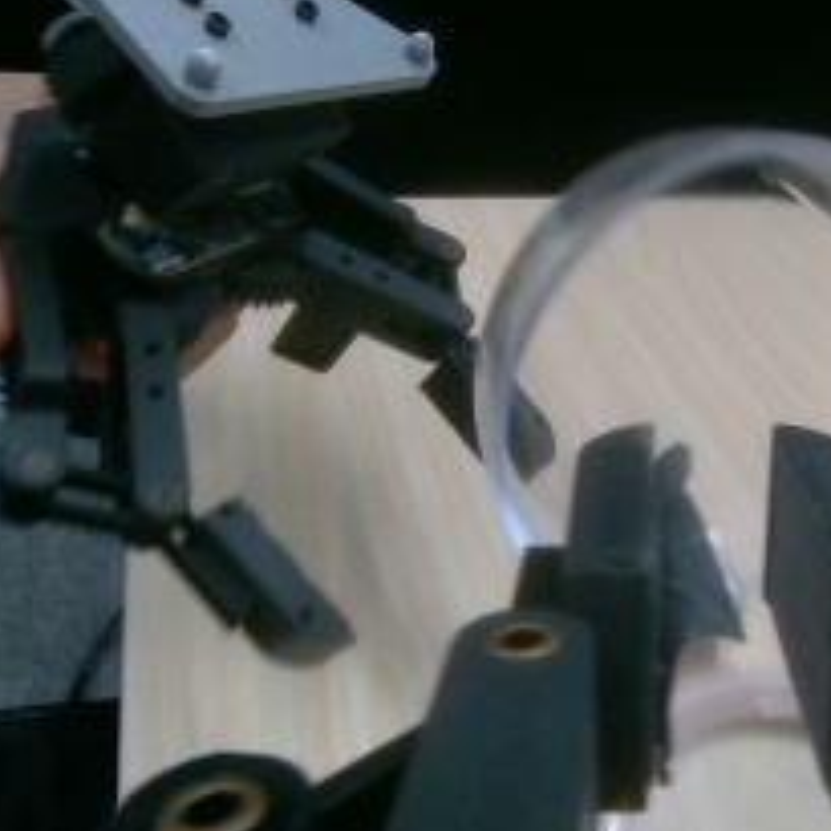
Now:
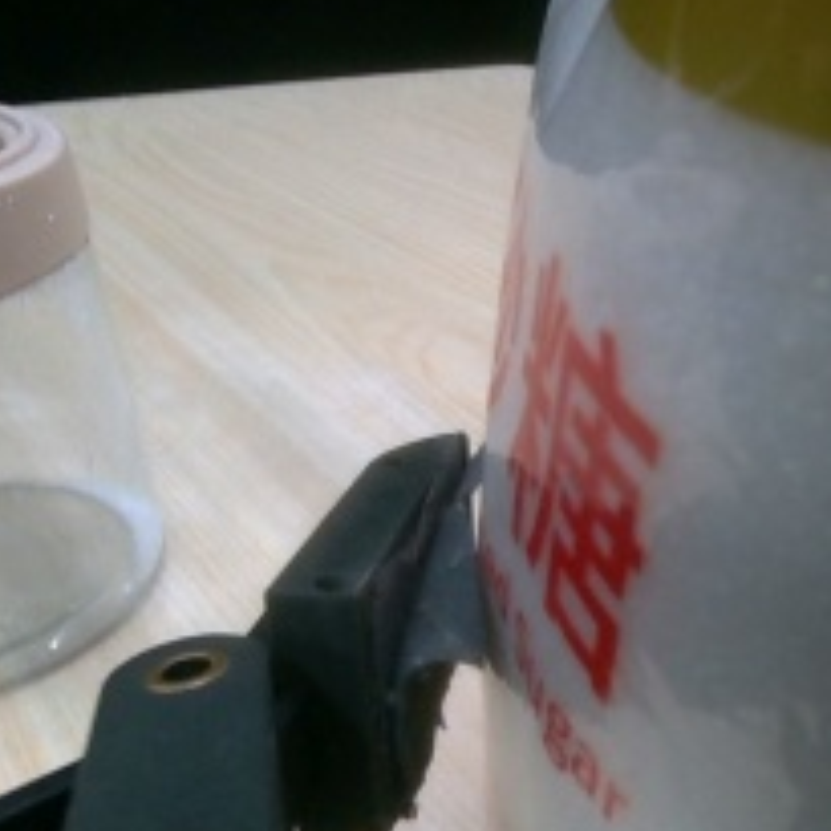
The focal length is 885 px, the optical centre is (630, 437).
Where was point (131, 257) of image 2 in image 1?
[726, 484]
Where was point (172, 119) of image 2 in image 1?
[722, 240]
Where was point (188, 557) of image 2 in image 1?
out of view
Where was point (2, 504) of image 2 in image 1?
out of view
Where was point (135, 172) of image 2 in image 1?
[705, 329]
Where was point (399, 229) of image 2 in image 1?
out of view
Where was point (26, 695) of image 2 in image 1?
out of view
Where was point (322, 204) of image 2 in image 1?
out of view
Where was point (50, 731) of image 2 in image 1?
out of view
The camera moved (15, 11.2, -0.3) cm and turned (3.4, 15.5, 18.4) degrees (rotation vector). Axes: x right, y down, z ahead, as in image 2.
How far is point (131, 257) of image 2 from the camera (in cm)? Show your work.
Same point in image 1: (726, 484)
Lens distortion: small
Without the rotation = (726, 484) rotated by (-3.4, -15.5, -18.4) degrees = (508, 542)
Shift in x = 508 - 131 = 377 px
Pixels from centre = 508 - 630 = -122 px
Depth = (focal length × move right - pixels from centre × move ahead) / shift = (885 × 15 - (-122) × (-0.3)) / 377 = (13275 - 36.6) / 377 = 13238.4 / 377 = 35.1 cm
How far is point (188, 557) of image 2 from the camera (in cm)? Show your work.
Same point in image 1: out of view, so can't triangulate
Estimated depth ≈ 20.2 cm
